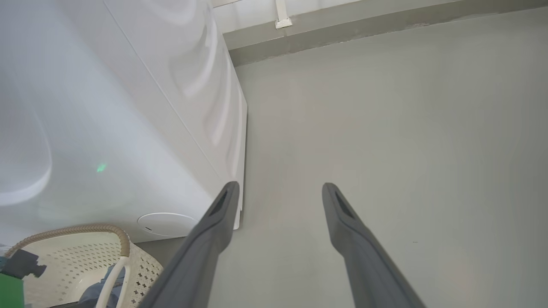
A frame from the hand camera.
Query: What depth would a depth sensor at the camera report for the spot at 378,265?
Result: about 2.6 inches
Query: Calculate the distance from the wall skirting at 343,34 to the spot at 400,196.
Result: about 27.7 inches
Query: Determine whether the spot at 400,196 or the wall skirting at 343,34 is closer to the camera.
Result: the spot at 400,196
Query: Depth-wise, which is further back, the spot at 41,143 or the spot at 499,167?
Result: the spot at 499,167
Query: How far is it from the spot at 378,265 over to the spot at 41,143?
Result: about 13.0 inches
Query: Which is the more faraway one, the spot at 81,197 or the spot at 150,137?
Result: the spot at 81,197
